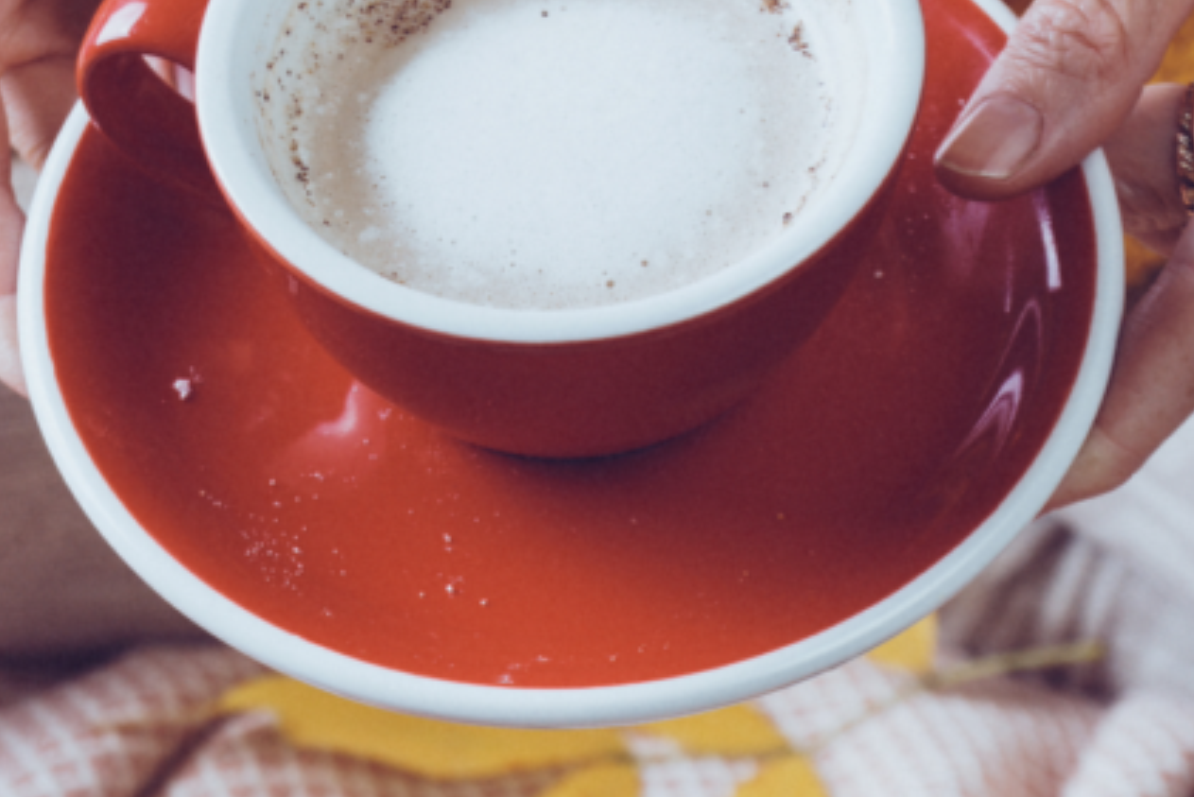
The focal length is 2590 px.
What depth would a depth sensor at the camera report for the red coffee cup at 537,112 (centimeters)? Just the number.
Answer: 33.9
What depth would a depth sensor at the camera report for the red saucer at 568,534 (centimeters)? Just the number.
Answer: 34.9
What depth would a depth sensor at the camera report for the coffee drink at 560,83 (centimeters)? Just the number.
Answer: 34.2
What depth would a depth sensor at the camera report for the point at 815,551 (centimeters)? Just the number.
Answer: 34.1
What depth would a depth sensor at the camera report for the point at 1056,616 (centimeters)? Just the number.
Answer: 57.8
What depth would a depth sensor at the camera report for the point at 1036,287 (centimeters)? Just the number.
Answer: 35.3
Taking depth into account, what's the distance between the red saucer at 568,534 and the coffee drink at 560,83 (centimeters)? Just the number.
Answer: 6.0
what is distance of the point at 718,86 to the camera
Give it in centimeters. Just the number.
Answer: 34.1
